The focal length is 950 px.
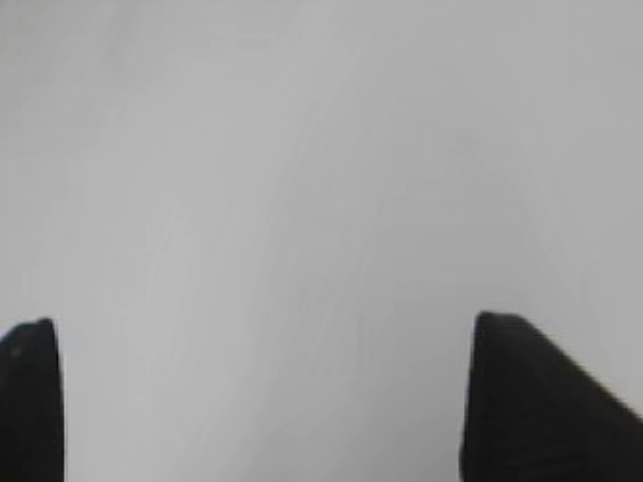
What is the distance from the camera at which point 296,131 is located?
0.422m

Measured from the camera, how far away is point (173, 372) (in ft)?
1.189

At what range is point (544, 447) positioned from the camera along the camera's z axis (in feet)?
0.319

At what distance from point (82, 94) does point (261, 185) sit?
0.096 m

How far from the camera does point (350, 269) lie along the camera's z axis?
0.388 m

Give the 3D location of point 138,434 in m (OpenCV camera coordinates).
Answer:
(-0.067, 0.070, 0.350)

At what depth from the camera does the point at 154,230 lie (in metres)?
0.394

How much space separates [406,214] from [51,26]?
0.195 meters

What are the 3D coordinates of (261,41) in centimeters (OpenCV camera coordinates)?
(-2.9, -9.5, 44.8)

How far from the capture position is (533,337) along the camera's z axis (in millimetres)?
114

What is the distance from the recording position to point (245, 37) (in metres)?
0.449

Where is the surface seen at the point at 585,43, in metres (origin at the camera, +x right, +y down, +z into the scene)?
(0.125, -0.094, 0.455)

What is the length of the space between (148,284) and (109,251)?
0.90 inches

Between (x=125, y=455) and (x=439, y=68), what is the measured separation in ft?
0.735

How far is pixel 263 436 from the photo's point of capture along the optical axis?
13.86 inches

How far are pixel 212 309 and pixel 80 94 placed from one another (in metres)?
0.127

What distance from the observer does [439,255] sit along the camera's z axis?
393 mm

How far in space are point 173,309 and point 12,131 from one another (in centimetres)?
11.7
